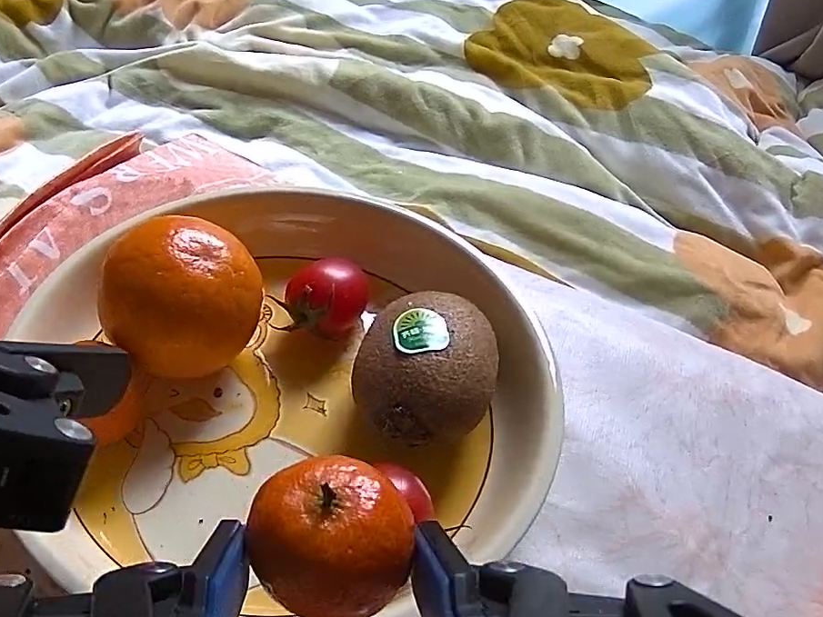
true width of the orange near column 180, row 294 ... 0.058 meters
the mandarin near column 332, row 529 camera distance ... 0.132 meters
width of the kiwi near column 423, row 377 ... 0.048 meters
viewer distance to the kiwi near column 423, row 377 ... 0.217 meters
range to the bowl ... 0.244 meters
